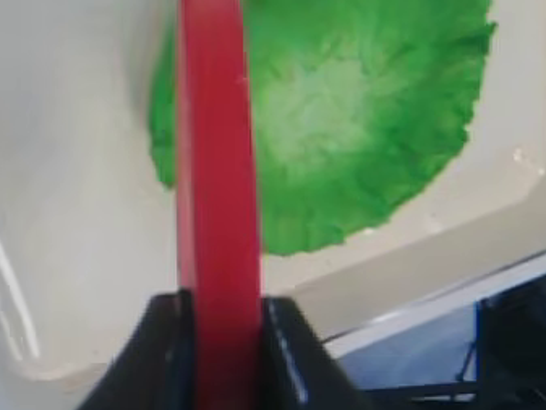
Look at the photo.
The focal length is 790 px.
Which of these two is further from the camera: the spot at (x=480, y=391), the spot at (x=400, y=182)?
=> the spot at (x=480, y=391)
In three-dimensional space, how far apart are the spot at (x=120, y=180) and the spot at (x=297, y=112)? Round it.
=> roughly 6 cm
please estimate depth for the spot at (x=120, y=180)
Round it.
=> roughly 26 cm
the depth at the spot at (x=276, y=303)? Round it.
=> roughly 11 cm
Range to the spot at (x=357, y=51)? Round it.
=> roughly 25 cm
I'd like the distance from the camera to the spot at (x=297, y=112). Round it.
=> roughly 25 cm
